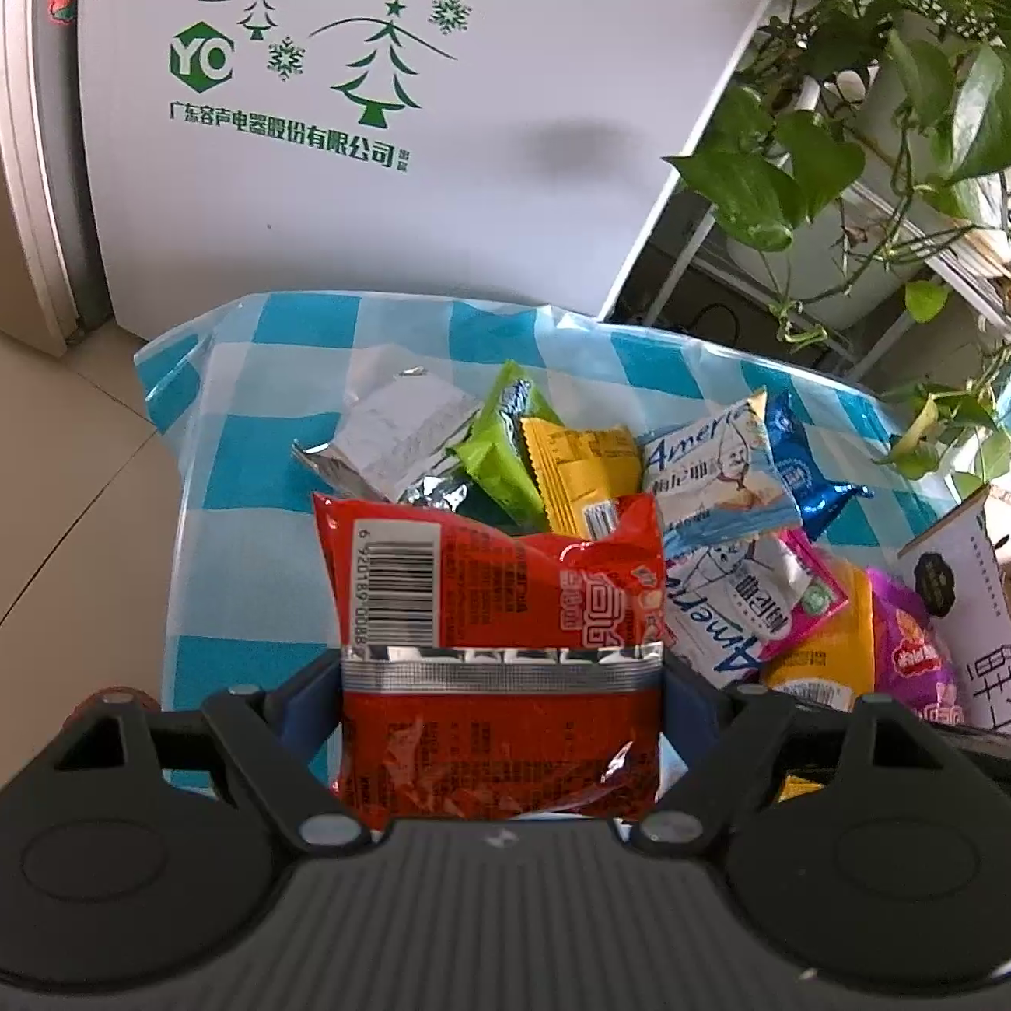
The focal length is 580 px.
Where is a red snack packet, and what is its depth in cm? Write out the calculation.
Location: (490, 616)
Edges: (343, 662), (661, 650)
Apparent span = √((661 - 343)² + (662 - 650)²) = 318 px
Actual span ≈ 7.3 cm
Distance from the camera = focal length × actual span / apparent span = 580 × 7.3 / 318 = 13.3 cm
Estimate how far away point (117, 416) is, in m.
0.530
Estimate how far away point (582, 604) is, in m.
0.129
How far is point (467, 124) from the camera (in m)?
0.280
